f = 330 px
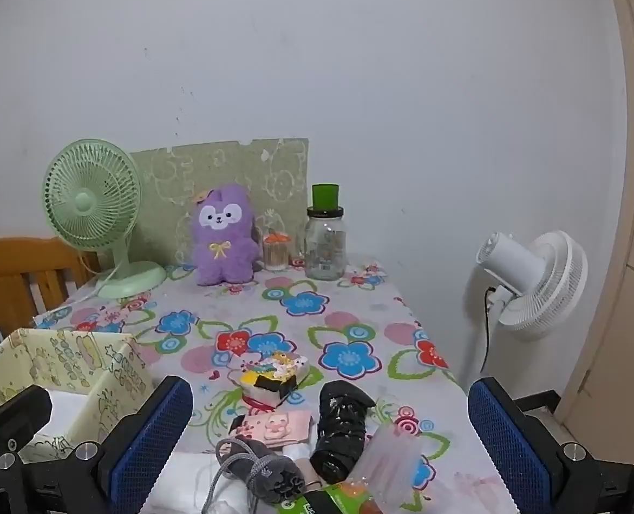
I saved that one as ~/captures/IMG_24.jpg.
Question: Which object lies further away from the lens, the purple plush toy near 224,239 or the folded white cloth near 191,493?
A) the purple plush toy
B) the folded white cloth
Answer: A

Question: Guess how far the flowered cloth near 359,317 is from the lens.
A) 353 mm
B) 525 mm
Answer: B

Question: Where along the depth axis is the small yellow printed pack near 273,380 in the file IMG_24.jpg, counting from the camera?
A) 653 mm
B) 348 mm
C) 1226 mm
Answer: B

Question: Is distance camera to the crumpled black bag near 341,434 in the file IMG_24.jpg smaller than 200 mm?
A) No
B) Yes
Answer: A

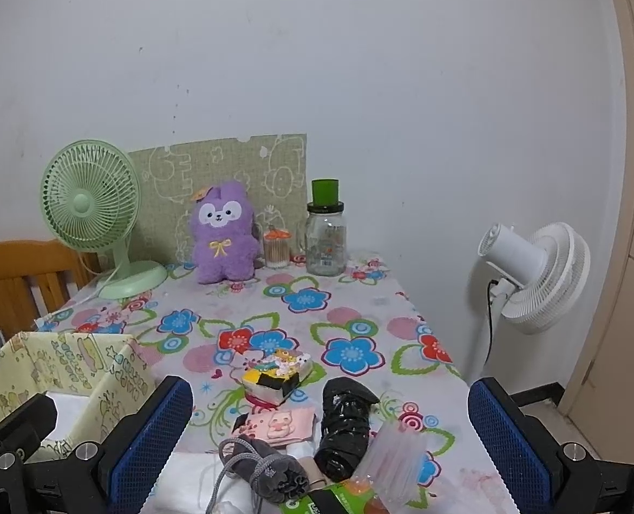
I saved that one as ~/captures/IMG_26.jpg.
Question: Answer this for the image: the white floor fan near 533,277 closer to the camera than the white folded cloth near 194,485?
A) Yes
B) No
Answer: B

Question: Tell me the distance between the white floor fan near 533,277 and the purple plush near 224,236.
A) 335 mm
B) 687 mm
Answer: B

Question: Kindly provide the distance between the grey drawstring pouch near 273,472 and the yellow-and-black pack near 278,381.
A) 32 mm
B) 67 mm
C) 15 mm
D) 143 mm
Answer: D

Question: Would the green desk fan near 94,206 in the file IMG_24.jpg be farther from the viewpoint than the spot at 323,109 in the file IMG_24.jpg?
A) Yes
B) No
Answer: B

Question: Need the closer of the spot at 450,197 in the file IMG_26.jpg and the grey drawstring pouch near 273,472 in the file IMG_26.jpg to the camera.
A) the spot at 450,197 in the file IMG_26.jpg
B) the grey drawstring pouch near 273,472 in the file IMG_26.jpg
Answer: B

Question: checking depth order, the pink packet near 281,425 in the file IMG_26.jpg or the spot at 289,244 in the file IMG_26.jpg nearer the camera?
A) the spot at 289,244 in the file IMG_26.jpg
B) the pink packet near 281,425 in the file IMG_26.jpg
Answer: B

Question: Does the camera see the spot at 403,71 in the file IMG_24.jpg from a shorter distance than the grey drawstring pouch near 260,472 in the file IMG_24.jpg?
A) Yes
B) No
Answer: B

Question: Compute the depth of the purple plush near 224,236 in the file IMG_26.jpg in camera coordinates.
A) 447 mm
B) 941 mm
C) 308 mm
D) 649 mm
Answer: D

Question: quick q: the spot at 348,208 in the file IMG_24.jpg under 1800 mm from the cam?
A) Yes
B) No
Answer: A

